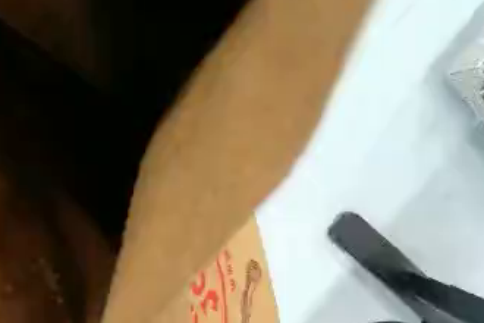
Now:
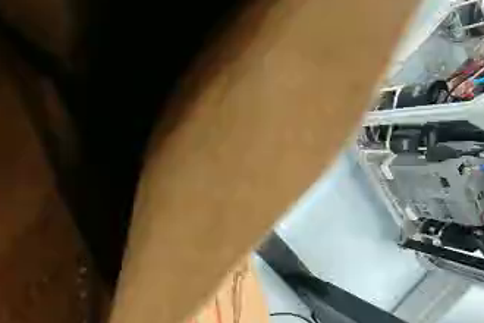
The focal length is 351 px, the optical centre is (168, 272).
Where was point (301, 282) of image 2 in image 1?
[408, 284]
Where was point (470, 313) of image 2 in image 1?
out of view
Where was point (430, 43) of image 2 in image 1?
out of view
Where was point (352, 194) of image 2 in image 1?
[473, 167]
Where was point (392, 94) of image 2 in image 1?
out of view
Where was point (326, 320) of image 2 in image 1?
out of view
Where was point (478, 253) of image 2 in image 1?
out of view
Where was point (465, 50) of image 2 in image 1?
out of view
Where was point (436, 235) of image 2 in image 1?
out of view
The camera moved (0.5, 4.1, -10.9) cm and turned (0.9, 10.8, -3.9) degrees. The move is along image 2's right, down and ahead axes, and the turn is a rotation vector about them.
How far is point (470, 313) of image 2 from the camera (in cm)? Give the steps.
In image 1: out of view, so can't triangulate
Estimated depth ≈ 95.5 cm
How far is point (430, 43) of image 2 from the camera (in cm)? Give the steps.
In image 1: out of view, so can't triangulate
Estimated depth ≈ 75.2 cm
